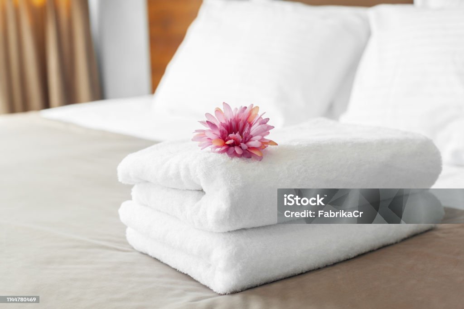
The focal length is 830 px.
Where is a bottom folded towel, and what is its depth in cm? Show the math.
Position in the image: (251, 247)
Endpoints: (128, 240), (432, 226)
Apparent span = sqrt((432 - 128)^2 + (240 - 226)^2) = 304 px
Actual span ≈ 34.7 cm
Depth = focal length * actual span / apparent span = 830 * 34.7 / 304 = 94.7 cm
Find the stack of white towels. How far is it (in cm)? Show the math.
Position in the image: (243, 202)
Endpoints: (127, 225), (440, 170)
Apparent span = sqrt((440 - 127)^2 + (225 - 170)^2) = 318 px
Actual span ≈ 36.8 cm
Depth = focal length * actual span / apparent span = 830 * 36.8 / 318 = 96.1 cm
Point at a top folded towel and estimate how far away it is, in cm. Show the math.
Position in the image: (280, 170)
Endpoints: (122, 181), (438, 151)
Apparent span = sqrt((438 - 122)^2 + (181 - 151)^2) = 317 px
Actual span ≈ 37.3 cm
Depth = focal length * actual span / apparent span = 830 * 37.3 / 317 = 97.7 cm
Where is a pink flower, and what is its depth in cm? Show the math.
Position in the image: (235, 132)
Endpoints: (195, 131), (276, 142)
Apparent span = sqrt((276 - 195)^2 + (142 - 131)^2) = 82 px
Actual span ≈ 9.3 cm
Depth = focal length * actual span / apparent span = 830 * 9.3 / 82 = 94.1 cm
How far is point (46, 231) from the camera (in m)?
1.100
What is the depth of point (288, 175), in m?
0.935
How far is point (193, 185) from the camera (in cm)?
93.6
